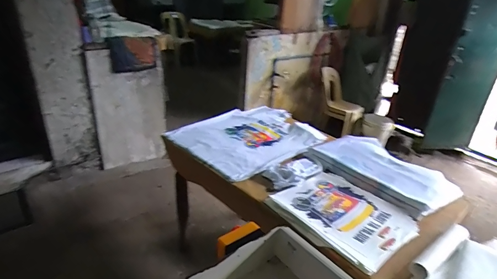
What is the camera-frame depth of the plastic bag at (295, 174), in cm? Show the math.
Edges: (269, 180), (319, 162)
Actual size parallel to the image plane ≈ 22.3 cm
Size in pixels = √((319 − 269)² + (180 − 162)²) = 53 px
Focal length ≈ 320 px
Depth = focal length × actual size / size in pixels = 320 × 22.3 / 53 = 134.6 cm
